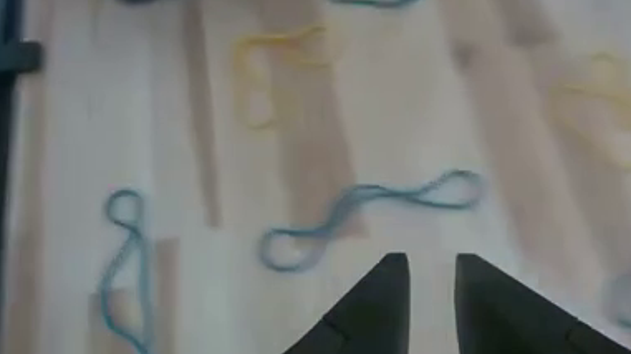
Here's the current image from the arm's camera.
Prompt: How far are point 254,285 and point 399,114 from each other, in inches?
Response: 5.9 in

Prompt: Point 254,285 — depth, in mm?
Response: 336 mm

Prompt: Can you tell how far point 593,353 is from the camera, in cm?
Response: 6.2 cm

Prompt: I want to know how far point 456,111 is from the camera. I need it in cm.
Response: 36.4 cm

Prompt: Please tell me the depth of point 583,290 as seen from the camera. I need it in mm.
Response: 301 mm

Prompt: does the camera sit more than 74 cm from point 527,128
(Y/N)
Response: N

